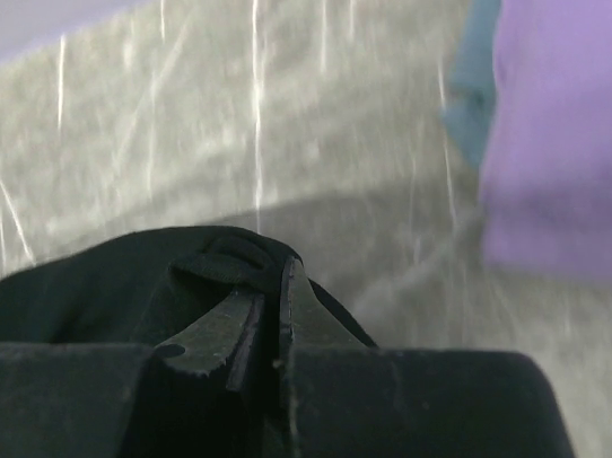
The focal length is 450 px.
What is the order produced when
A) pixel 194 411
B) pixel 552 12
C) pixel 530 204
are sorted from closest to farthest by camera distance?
pixel 194 411 < pixel 552 12 < pixel 530 204

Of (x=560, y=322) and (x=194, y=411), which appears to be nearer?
(x=194, y=411)

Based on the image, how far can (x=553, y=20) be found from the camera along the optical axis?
18.4 centimetres

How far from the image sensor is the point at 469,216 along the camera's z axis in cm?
25.6

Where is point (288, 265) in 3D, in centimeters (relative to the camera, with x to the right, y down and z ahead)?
(-0.5, 1.1, 13.7)

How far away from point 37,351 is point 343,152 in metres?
0.245

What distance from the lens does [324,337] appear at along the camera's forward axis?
0.083 metres

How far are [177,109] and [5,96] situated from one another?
141 millimetres

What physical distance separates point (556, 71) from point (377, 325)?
16.2cm

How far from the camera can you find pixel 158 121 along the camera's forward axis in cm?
29.1

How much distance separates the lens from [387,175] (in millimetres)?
263

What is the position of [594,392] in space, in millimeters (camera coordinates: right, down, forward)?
(158, 89, 248)

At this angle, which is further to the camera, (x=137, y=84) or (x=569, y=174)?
(x=137, y=84)

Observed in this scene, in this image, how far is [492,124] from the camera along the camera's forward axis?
0.707 ft

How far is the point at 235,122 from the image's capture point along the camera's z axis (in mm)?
280

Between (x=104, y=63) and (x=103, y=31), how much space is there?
0.023m

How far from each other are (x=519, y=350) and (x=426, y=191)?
104mm

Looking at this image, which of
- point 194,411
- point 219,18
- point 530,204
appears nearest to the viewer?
point 194,411

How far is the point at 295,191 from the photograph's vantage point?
0.901 feet

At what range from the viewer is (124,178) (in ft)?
0.976

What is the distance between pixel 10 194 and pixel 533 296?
356 millimetres

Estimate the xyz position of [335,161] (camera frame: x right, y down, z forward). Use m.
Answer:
(0.018, -0.041, 0.269)
